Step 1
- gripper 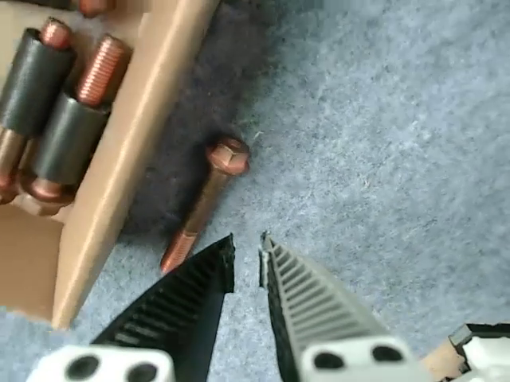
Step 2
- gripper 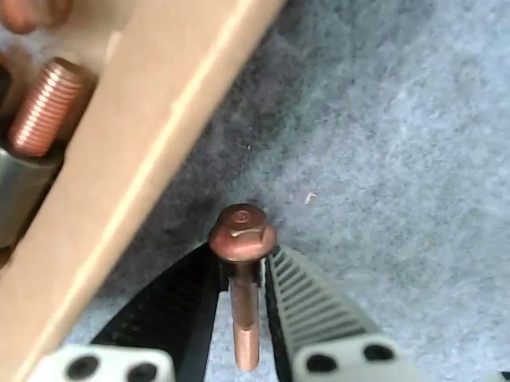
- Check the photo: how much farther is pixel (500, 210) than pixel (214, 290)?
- 2.2 centimetres
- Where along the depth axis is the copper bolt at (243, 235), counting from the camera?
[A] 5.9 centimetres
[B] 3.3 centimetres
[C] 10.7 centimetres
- C
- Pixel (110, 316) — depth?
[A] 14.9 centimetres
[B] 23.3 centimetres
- A
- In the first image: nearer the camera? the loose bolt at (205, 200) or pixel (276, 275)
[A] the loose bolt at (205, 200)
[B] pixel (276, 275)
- B
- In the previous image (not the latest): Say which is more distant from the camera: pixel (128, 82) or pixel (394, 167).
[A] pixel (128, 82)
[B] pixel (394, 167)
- B
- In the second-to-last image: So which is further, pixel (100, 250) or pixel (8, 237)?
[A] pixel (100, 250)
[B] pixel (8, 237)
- B
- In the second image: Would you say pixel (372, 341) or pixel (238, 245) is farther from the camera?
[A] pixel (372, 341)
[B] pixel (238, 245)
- B
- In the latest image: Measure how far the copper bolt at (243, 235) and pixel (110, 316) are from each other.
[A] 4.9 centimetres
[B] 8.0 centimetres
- B
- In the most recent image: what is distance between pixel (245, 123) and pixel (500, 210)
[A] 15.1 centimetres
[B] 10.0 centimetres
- B
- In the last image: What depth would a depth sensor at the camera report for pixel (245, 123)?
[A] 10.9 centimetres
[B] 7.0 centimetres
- A
